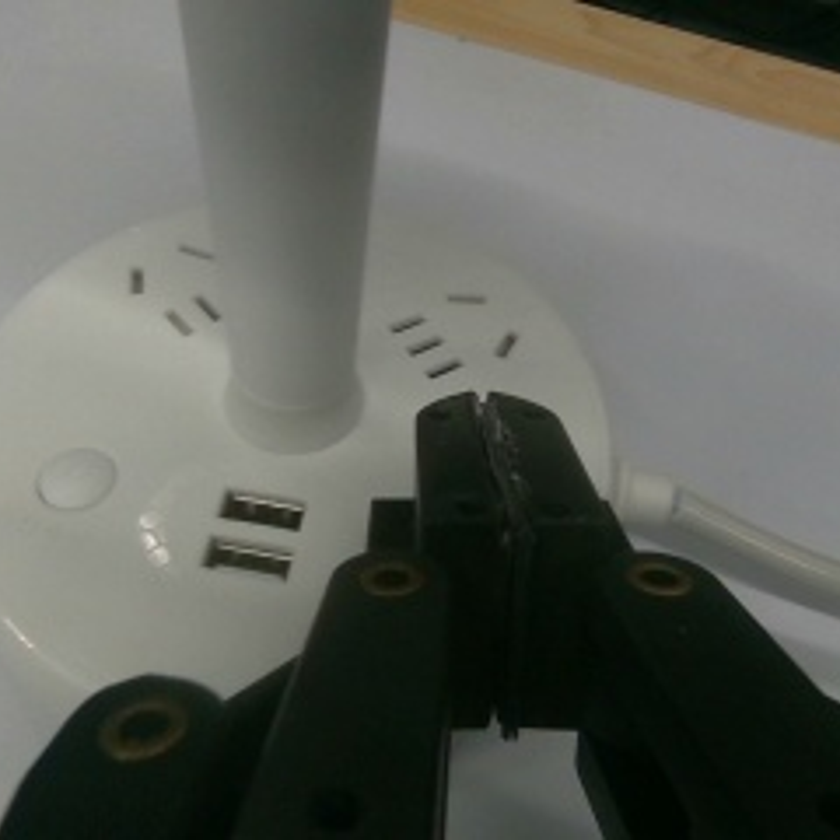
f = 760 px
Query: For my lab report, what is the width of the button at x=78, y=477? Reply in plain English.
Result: It's about 1.3 centimeters across.
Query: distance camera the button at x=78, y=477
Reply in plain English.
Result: The button at x=78, y=477 sits about 12.4 centimeters away.
